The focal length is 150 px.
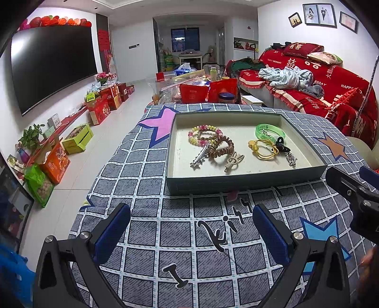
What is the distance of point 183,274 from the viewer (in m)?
0.125

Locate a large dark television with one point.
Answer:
(52, 64)

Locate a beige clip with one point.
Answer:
(233, 161)

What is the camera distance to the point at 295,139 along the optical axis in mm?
283

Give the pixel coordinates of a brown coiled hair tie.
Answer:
(221, 146)

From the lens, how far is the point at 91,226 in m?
0.165

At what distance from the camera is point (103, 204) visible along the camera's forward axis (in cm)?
19.6

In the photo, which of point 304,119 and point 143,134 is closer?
point 143,134

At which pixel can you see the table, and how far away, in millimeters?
(142,237), 160 millimeters

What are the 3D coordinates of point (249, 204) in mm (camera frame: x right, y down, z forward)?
(81, 59, 188)

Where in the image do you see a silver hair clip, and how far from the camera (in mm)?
(199, 157), 254 mm

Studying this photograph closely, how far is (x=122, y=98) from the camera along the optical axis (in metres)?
2.414

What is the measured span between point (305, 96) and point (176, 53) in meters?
5.388

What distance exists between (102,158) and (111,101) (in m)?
1.407

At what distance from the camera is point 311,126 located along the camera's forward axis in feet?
1.198

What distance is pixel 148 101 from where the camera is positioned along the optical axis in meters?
2.299

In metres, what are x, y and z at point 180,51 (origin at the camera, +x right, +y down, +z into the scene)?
(-0.406, -4.354, 4.494)

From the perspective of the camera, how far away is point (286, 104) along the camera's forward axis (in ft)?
3.667

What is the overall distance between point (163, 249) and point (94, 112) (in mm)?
2167

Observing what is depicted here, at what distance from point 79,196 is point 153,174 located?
104.0 centimetres

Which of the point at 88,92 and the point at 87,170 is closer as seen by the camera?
the point at 87,170

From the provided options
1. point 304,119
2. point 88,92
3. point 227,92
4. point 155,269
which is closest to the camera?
point 155,269
